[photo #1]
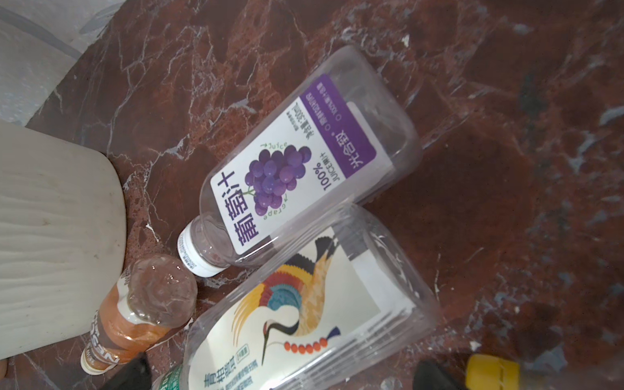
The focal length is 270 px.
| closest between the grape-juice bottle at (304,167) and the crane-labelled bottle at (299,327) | the crane-labelled bottle |
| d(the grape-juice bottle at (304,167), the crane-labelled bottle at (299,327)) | 2.9 inches |
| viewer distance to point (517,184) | 5.6 inches |
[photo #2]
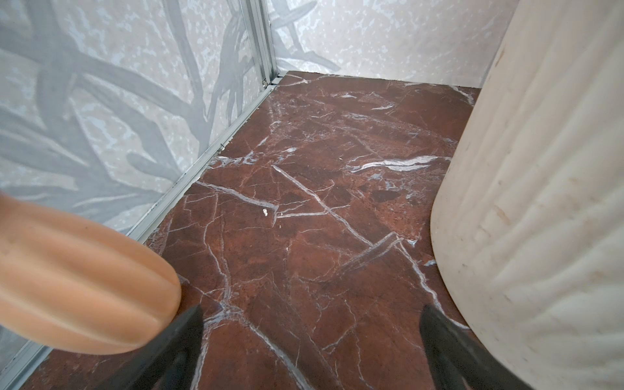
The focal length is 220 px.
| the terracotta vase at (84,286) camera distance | 4.1 inches |
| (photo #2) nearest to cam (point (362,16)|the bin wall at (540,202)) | the bin wall at (540,202) |
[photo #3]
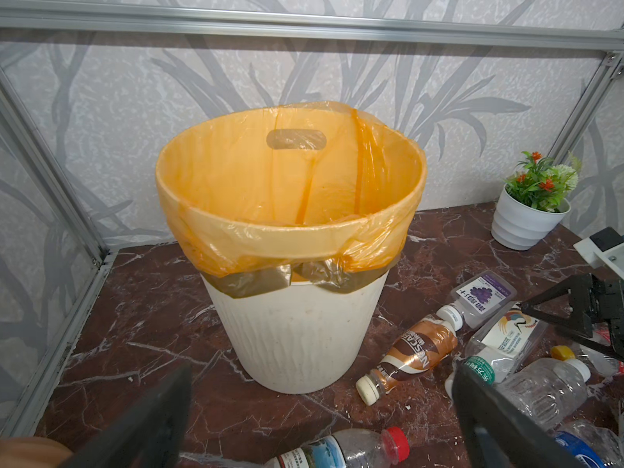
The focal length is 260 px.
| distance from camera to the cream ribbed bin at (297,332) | 10.5 inches |
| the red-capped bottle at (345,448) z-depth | 11.2 inches |
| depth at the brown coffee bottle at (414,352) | 14.6 inches |
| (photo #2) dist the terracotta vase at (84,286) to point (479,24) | 18.8 inches |
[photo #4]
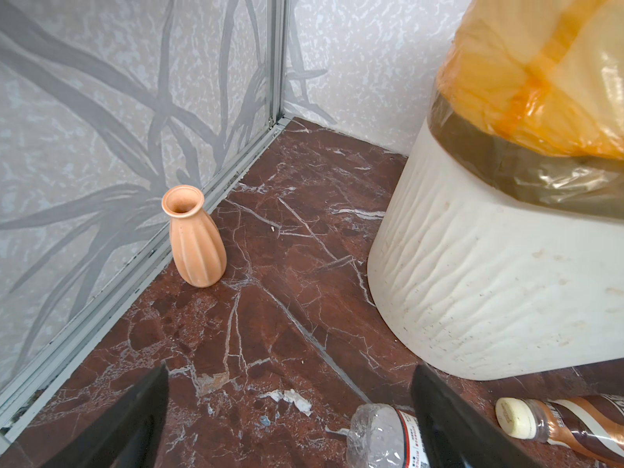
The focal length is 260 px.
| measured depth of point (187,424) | 9.7 inches |
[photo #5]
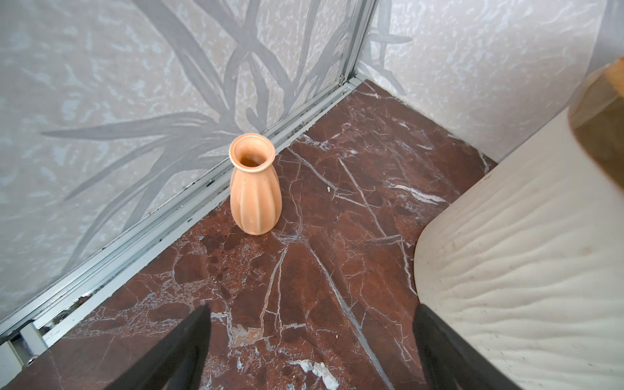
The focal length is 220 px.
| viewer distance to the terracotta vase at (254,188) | 8.0 inches |
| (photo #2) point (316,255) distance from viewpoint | 7.4 inches |
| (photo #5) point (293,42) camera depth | 14.0 inches |
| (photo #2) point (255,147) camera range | 11.1 inches |
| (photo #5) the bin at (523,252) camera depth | 6.0 inches |
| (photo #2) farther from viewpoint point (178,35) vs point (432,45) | point (432,45) |
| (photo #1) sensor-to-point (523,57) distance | 5.9 inches |
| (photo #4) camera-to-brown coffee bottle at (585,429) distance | 10.6 inches |
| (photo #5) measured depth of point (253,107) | 14.7 inches |
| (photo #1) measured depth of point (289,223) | 5.8 inches |
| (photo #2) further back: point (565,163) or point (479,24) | point (479,24) |
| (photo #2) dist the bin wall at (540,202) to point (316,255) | 5.6 inches |
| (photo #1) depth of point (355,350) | 4.1 inches |
